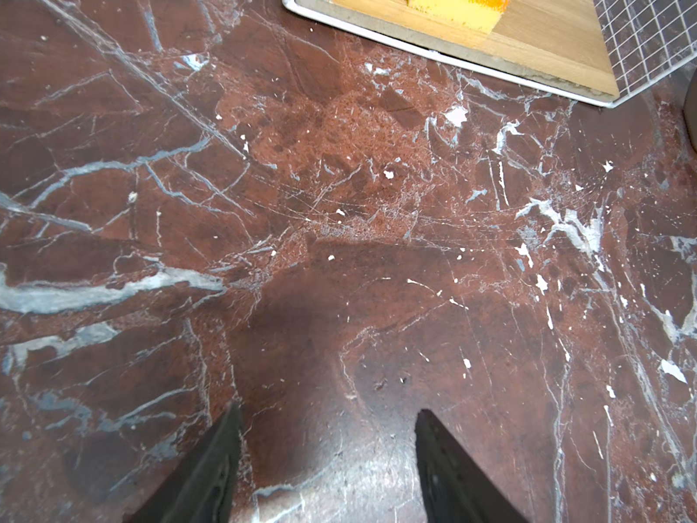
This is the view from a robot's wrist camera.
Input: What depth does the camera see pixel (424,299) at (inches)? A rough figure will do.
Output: Estimated at 7 in.
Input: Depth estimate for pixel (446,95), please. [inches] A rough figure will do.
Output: It's about 9 in away.
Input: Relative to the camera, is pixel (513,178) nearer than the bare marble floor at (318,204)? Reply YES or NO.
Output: NO
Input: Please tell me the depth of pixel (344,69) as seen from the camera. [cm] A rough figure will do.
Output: Maybe 19 cm.
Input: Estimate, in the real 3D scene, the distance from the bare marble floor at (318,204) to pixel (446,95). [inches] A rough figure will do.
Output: Looks like 5 in.
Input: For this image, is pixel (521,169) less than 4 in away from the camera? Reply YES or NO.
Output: NO
